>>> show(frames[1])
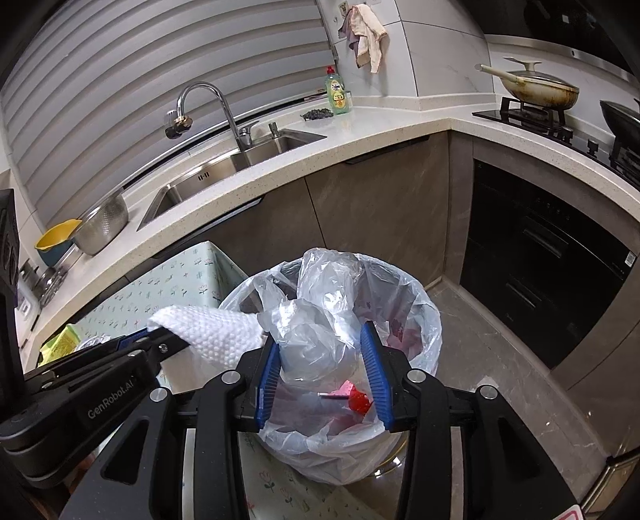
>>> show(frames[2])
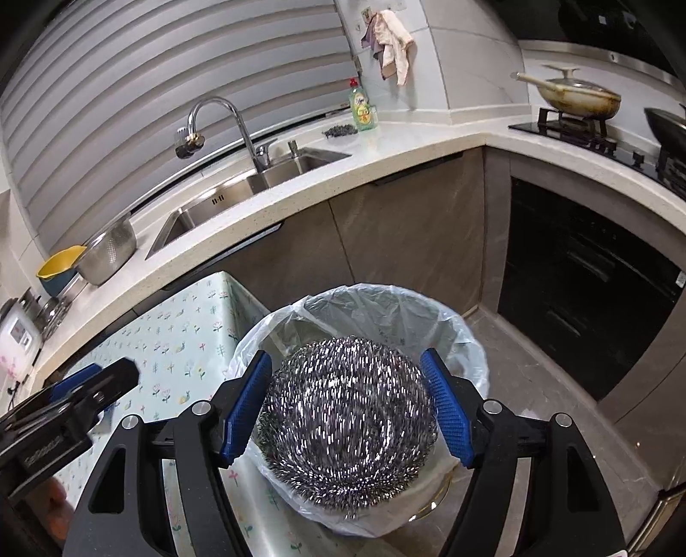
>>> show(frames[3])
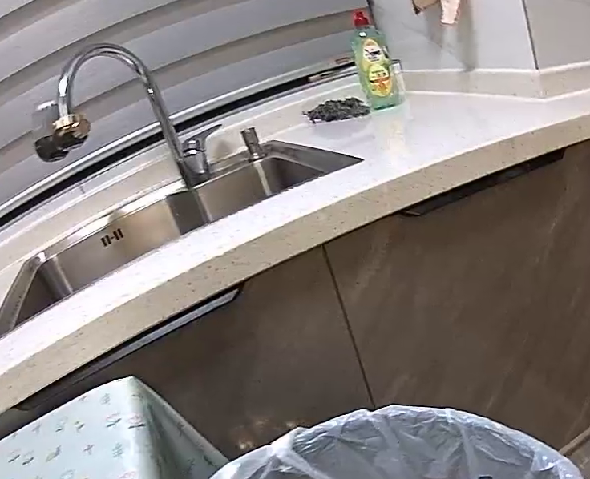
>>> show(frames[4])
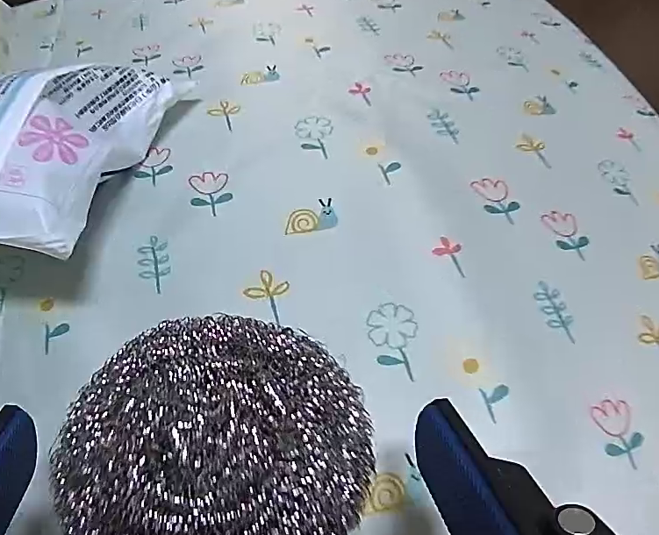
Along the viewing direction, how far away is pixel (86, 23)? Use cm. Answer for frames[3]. 94.9 centimeters
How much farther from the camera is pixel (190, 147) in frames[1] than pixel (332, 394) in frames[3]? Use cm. 23.1 centimeters
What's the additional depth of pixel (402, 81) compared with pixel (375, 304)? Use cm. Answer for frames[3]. 54.9 centimeters
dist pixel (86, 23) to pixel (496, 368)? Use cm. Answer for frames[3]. 106.8 centimeters
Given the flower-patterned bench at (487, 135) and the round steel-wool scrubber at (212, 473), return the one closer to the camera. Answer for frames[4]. The round steel-wool scrubber
